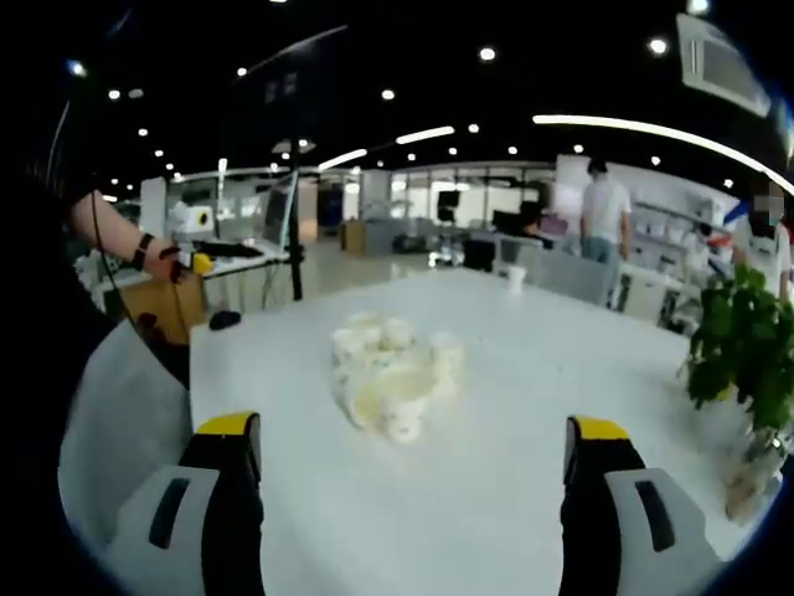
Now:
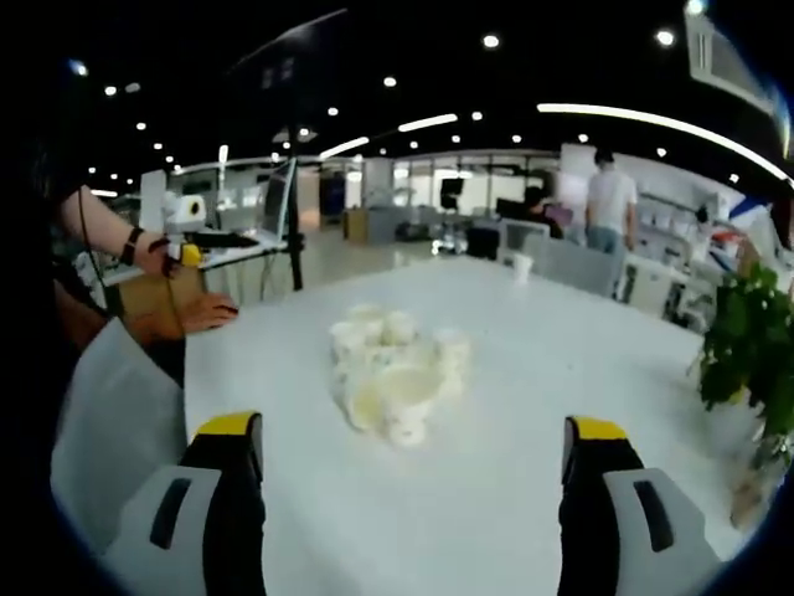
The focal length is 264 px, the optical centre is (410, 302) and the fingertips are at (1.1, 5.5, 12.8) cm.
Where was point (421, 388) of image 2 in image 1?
[417, 386]
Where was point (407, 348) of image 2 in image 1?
[404, 353]
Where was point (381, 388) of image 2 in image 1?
[380, 387]
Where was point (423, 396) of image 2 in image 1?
[419, 394]
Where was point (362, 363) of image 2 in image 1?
[362, 366]
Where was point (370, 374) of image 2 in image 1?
[369, 376]
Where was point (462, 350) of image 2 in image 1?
[455, 355]
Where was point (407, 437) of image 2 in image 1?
[404, 433]
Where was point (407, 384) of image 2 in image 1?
[404, 384]
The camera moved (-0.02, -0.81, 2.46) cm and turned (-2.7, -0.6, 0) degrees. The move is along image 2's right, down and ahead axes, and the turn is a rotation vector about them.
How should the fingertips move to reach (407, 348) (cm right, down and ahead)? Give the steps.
Match in image 1: (404, 353)
Lens distortion: small
Without the rotation = (404, 353) rotated by (2.7, 0.6, 0) degrees = (407, 340)
Parallax in y = 340 - 348 = -8 px, too small to triangulate
Depth: about 37.5 cm
Right of the camera = (x - centre x) * depth / focal length = (407 - 410) * 37.5 / 264 = -0.4 cm
Down from the camera = (y - centre y) * depth / focal length = (348 - 302) * 37.5 / 264 = 6.5 cm
Offset = (right, down, depth) - fingertips = (-0.4, 6.5, 37.5) - (1.1, 5.5, 12.8) = (-1.5, 1.0, 24.7) cm
Between the fingers? no
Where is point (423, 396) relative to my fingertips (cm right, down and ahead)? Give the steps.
Match in image 1: (419, 394)
Lens distortion: small
Without the rotation = (419, 394) rotated by (2.7, 0.6, 0) degrees = (422, 380)
Parallax in y = 380 - 396 = -16 px
Pixels from centre = 380 - 302 = 78 px
Depth = (focal length * move down - pixels from centre * move ahead) / parallax = (264 * (-0.81) - 78 * 2.46) / (-16) = (-213.84 - 191.88) / (-16) = -405.72 / (-16) = 25.4 cm
Right of the camera: about 1.3 cm
Down from the camera: about 9.5 cm
Offset = (right, down, depth) - fingertips = (1.3, 9.5, 25.4) - (1.1, 5.5, 12.8) = (0.2, 4.0, 12.6) cm
Between the fingers? no
